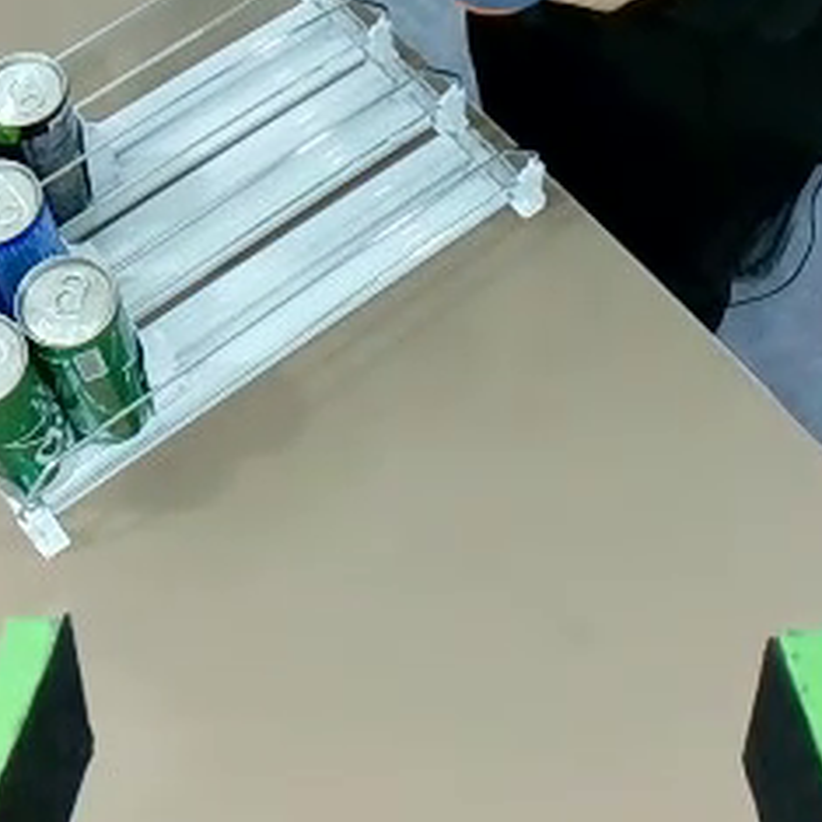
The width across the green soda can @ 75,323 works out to 2 inches.
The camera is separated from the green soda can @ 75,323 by 24 inches.
